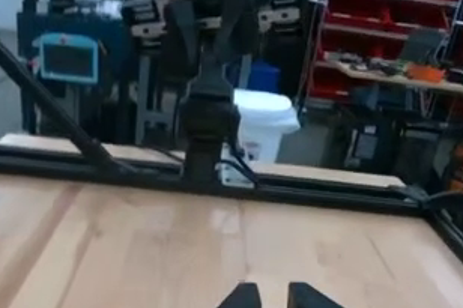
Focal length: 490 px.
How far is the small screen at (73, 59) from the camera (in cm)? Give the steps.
Physical size ≈ 30.4 cm
Opposite edges: (36, 59), (99, 59)
Apparent size = 99 - 36 = 63 px
Distance = focal length · physical size / apparent size = 490 · 30.4 / 63 = 236.4 cm
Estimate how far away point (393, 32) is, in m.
3.478
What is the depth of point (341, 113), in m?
3.010
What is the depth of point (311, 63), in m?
3.446
